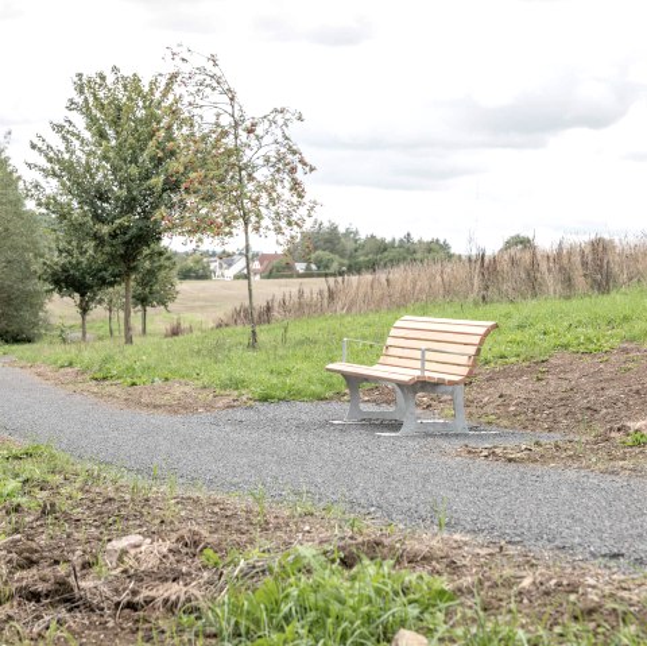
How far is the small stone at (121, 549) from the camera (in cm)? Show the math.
Edge pixels: (106, 560), (143, 536)
True size ~ 22.0 cm
Size in the image = sqrt((143 - 106)**2 + (560 - 536)**2) = 44 px
Focal length ~ 970 px
Depth = focal length * true size / size in the image = 970 * 22.0 / 44 = 485.0 cm
